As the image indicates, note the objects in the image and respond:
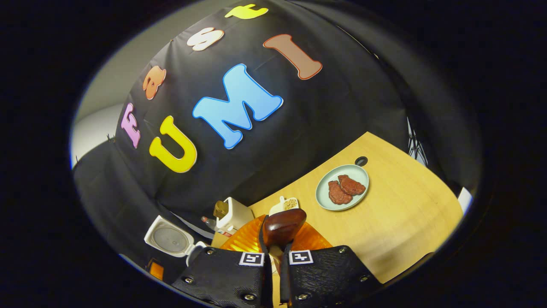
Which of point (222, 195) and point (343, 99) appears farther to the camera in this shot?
point (222, 195)

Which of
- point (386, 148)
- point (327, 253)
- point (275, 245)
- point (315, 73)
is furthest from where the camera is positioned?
point (315, 73)

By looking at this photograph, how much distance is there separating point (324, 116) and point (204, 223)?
108.2 centimetres

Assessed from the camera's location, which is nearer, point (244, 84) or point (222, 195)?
point (244, 84)

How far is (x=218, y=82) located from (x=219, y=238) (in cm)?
92.5

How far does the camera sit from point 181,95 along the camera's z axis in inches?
19.09

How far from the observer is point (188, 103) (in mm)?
501

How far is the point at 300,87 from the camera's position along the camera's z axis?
47.9cm

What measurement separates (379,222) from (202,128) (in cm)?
73.8

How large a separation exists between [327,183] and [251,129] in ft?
1.25

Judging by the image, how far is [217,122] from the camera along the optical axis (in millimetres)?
535

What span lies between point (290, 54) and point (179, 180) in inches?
37.10

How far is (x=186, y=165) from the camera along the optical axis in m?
0.62

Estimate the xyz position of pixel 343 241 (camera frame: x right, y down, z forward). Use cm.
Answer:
(16.9, 23.9, 24.9)

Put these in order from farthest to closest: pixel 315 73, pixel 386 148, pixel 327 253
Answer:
1. pixel 315 73
2. pixel 386 148
3. pixel 327 253

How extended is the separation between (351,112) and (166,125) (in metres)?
0.91

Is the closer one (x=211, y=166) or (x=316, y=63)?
(x=316, y=63)

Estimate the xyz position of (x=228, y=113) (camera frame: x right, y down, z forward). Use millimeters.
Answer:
(-196, -208, 520)

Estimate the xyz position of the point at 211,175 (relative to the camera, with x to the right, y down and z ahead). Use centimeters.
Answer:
(-32.6, 10.5, 63.8)

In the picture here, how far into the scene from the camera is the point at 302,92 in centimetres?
48.9

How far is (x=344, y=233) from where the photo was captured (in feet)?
0.88

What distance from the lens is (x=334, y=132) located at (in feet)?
1.81

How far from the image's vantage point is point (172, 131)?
21.39 inches
